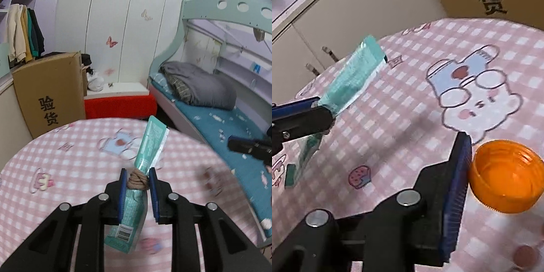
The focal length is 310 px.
What distance is the surface at (439, 127) from the camera at? Roughly is fine.
Answer:
It's roughly 0.29 metres from the lens.
between the orange cap at pixel (510, 177) and the wrapper at pixel (356, 76) which is further from camera
Answer:
It's the wrapper.
Along the viewing direction, how far away is the surface at (452, 217)? Roughly is fine.
Answer:
About 0.09 metres.
The surface at (506, 225) or the surface at (487, 108): which one is nearer the camera?
Answer:
The nearer one is the surface at (506, 225).
